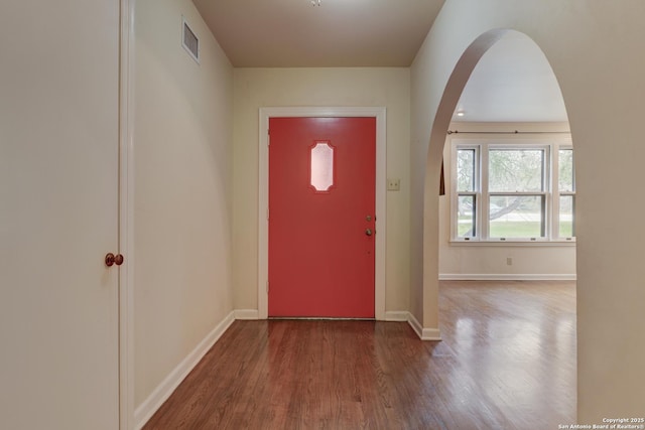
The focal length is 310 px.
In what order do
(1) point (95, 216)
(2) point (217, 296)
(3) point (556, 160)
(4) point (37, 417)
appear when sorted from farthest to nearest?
1. (3) point (556, 160)
2. (2) point (217, 296)
3. (1) point (95, 216)
4. (4) point (37, 417)

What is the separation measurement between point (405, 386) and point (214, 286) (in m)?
1.64

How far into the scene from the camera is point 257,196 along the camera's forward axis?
3107 mm

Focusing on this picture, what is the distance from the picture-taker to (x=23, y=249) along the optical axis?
96cm

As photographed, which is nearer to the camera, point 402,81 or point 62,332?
point 62,332

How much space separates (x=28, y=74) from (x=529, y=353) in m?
3.26

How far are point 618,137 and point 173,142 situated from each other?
2042 millimetres

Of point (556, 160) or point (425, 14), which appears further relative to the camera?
point (556, 160)

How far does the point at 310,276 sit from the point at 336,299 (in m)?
0.34

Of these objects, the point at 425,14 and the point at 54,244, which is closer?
the point at 54,244

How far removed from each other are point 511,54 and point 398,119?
3.65 feet

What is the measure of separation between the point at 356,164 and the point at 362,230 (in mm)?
652

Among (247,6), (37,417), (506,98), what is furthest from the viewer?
(506,98)

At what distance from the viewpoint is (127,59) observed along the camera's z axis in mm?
1434

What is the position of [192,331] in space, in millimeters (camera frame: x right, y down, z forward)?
(-910, 822, 2186)

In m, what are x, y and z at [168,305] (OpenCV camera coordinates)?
(-0.92, 0.54, 1.86)

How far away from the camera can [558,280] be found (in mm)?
4910

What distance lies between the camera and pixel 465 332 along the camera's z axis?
9.21 feet

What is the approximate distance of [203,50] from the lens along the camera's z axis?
237cm

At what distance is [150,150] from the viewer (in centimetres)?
166

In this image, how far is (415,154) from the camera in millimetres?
2883

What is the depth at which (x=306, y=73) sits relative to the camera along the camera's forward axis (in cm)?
309

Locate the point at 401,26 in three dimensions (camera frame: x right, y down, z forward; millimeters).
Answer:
(615, -1464, 2416)
